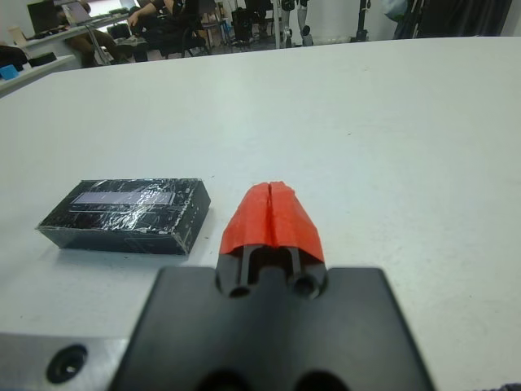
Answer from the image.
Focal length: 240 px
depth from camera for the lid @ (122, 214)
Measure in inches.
6.8 in
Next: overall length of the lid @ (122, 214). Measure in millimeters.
117 mm
